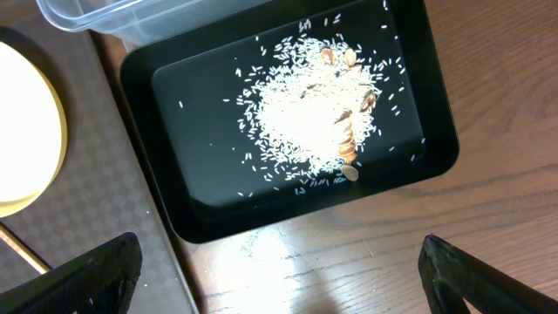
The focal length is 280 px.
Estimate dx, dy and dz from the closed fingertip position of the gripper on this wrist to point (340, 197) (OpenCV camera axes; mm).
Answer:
(63, 6, 184)

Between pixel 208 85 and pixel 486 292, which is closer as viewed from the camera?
pixel 486 292

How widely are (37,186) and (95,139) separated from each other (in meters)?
0.084

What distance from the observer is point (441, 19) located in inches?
10.78

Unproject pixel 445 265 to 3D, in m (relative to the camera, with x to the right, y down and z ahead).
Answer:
(0.049, 0.032, 0.081)

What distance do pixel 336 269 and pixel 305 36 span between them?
246 millimetres

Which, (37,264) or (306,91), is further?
(37,264)

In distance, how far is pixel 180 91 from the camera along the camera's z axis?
29.0 centimetres

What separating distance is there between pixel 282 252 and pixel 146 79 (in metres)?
0.229

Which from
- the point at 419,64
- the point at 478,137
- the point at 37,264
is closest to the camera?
the point at 419,64

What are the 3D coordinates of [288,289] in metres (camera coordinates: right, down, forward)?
(0.013, 0.148, 0.313)

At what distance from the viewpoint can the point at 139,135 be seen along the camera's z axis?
0.260 metres

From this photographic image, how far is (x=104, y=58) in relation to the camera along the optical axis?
290 mm

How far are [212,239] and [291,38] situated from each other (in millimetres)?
211

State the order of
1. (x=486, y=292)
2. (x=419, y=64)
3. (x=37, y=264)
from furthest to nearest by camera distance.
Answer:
(x=37, y=264), (x=419, y=64), (x=486, y=292)

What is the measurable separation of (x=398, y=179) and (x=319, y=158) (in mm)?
80

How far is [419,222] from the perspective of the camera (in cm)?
29.9

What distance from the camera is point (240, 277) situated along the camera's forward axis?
1.030 ft

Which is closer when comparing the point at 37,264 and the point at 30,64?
the point at 30,64

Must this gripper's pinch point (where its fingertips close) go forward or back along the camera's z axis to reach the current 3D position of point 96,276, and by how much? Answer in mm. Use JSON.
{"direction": "back", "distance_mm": 21}

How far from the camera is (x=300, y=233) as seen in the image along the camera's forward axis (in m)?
0.305

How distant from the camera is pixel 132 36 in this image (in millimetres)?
237

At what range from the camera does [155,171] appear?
0.267m

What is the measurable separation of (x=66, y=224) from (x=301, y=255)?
262 millimetres

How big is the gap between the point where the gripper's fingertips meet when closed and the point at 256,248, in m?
0.225

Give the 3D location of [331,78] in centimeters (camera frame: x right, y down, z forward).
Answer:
(5.5, -7.6, 28.1)

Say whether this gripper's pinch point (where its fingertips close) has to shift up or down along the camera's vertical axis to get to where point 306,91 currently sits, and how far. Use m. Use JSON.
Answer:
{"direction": "up", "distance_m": 0.099}
